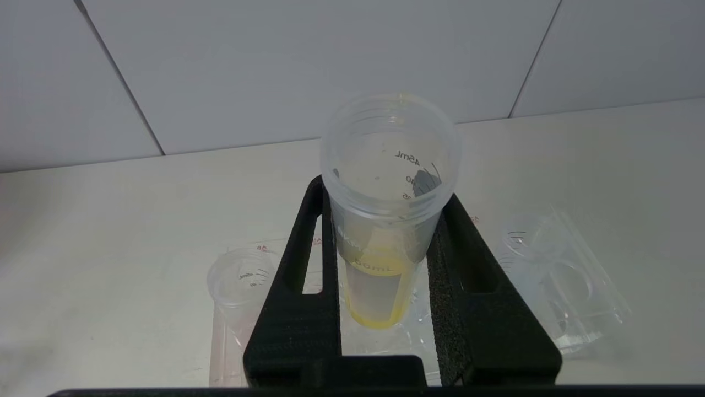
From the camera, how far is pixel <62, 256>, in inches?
12.1 in
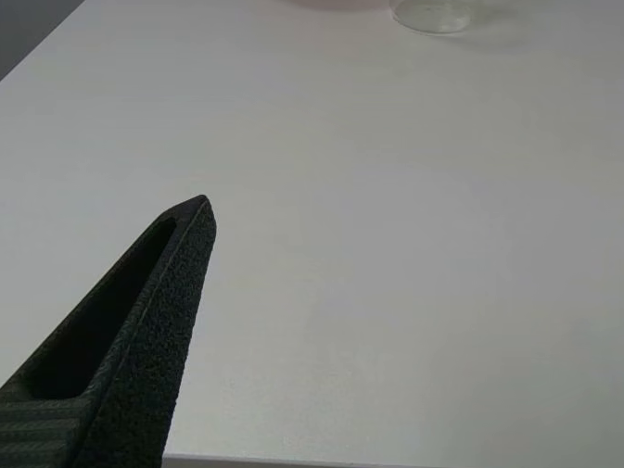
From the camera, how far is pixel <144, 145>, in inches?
14.2 in
